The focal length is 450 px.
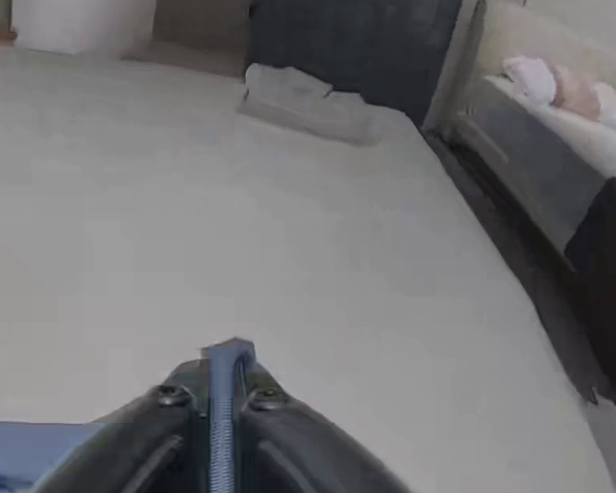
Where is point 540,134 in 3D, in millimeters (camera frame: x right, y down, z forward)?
(1092, -470, 1878)

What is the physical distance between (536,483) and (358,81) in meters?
2.668

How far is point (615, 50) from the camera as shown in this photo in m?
2.517

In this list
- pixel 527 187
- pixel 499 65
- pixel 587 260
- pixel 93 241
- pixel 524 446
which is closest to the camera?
pixel 524 446

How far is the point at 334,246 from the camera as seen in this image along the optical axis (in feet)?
2.017

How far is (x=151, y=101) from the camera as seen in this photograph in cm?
85.3

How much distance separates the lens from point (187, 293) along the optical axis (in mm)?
470

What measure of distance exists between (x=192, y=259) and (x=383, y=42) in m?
2.502

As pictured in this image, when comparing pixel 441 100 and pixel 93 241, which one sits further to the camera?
pixel 441 100

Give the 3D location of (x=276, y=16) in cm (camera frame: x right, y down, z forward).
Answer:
(-15.7, -135.2, 240.8)

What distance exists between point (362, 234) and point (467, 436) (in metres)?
0.329

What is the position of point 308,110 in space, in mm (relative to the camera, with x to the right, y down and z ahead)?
(6, -288, 929)

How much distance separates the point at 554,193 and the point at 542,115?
45.6 centimetres

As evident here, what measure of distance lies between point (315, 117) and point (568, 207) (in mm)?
1263

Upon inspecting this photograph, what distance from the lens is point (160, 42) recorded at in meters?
1.564

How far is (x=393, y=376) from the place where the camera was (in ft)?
1.502

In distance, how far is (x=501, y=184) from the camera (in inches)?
85.87

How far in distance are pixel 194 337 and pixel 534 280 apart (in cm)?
160.2

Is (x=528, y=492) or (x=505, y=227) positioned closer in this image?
(x=528, y=492)

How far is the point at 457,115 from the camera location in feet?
8.807

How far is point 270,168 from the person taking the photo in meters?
0.747

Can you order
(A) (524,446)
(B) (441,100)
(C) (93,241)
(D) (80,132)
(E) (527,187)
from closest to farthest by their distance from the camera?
(A) (524,446) → (C) (93,241) → (D) (80,132) → (E) (527,187) → (B) (441,100)

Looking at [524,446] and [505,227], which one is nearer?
[524,446]
